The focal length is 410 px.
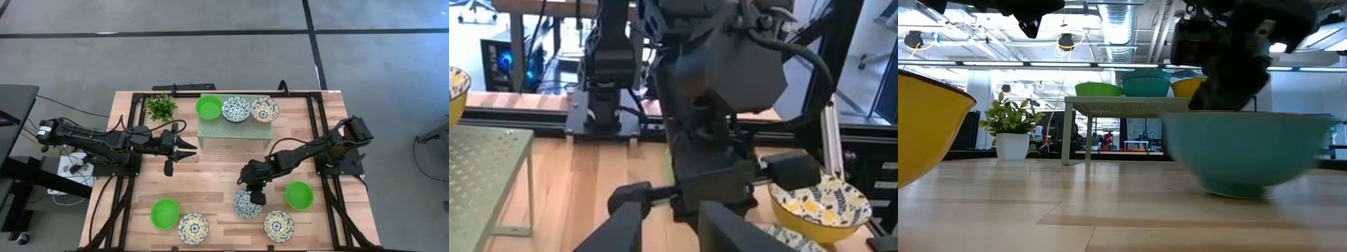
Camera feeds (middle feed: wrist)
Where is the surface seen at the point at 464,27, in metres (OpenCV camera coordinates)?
(-2.056, -0.968, 3.861)

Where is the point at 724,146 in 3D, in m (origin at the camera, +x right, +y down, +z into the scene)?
(0.041, 0.017, 0.338)

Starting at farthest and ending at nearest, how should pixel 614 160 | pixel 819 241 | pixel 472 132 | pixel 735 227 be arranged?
pixel 614 160 > pixel 819 241 > pixel 472 132 > pixel 735 227

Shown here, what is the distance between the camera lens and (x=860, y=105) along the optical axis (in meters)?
3.40

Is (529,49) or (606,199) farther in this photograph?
(529,49)

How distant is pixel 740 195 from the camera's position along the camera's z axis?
1.101 feet

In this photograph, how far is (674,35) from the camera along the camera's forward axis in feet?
1.04

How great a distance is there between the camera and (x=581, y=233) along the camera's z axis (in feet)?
1.57

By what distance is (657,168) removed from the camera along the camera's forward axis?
2.071ft

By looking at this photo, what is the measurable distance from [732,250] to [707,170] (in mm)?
243

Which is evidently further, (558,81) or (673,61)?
(558,81)

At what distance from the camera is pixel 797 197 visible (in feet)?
1.85

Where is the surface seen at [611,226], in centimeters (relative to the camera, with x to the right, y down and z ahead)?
(-1.4, 2.2, 8.7)

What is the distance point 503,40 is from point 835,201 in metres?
2.21

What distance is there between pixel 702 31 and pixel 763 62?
5.2 cm

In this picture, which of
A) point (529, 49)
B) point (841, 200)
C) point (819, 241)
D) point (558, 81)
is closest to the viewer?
point (819, 241)

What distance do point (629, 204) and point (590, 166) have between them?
530 mm

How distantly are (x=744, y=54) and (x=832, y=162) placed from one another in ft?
1.40

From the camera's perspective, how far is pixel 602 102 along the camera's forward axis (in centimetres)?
68.2

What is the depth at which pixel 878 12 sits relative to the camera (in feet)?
12.15

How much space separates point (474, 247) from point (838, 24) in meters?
0.61

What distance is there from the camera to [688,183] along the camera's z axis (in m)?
0.32

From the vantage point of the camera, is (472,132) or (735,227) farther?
(472,132)
